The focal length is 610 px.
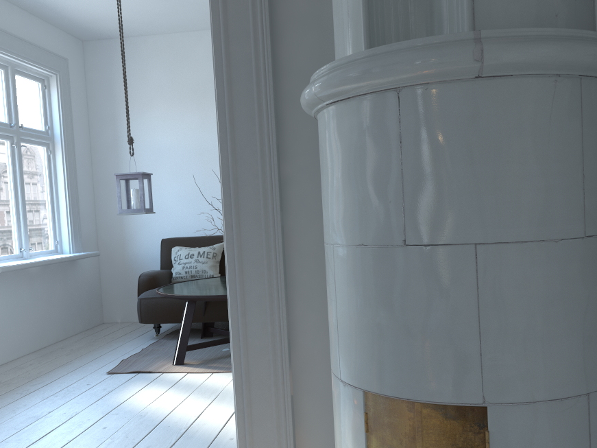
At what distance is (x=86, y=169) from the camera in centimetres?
606

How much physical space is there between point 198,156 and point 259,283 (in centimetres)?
435

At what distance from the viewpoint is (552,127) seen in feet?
3.78

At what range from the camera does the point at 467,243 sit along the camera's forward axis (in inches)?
45.7

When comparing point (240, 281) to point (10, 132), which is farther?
point (10, 132)

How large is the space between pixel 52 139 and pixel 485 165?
512 cm

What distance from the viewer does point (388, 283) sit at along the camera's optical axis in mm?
1240

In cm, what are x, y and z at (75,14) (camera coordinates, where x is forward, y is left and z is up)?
(536, 192, 180)

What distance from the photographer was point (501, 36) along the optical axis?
1.12m

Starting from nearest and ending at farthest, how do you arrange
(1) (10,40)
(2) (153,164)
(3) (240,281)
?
(3) (240,281) < (1) (10,40) < (2) (153,164)

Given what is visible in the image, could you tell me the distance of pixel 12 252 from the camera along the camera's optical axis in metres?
4.95

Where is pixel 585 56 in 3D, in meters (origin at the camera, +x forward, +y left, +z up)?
(1.13, -0.54, 0.31)

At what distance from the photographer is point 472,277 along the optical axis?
3.81 ft

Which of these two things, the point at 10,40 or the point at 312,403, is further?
the point at 10,40

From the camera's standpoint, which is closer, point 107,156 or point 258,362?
point 258,362

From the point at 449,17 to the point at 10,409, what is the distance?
3.25 metres

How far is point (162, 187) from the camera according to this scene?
607 cm

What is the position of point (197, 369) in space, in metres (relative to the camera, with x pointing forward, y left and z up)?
(4.08, 0.68, -0.98)

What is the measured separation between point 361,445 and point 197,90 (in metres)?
5.11

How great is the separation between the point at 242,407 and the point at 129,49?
16.5 ft

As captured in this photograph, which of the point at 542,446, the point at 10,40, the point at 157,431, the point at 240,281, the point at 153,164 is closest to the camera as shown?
the point at 542,446

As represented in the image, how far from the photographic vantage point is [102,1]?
506 centimetres

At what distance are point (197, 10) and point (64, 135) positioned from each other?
1631mm
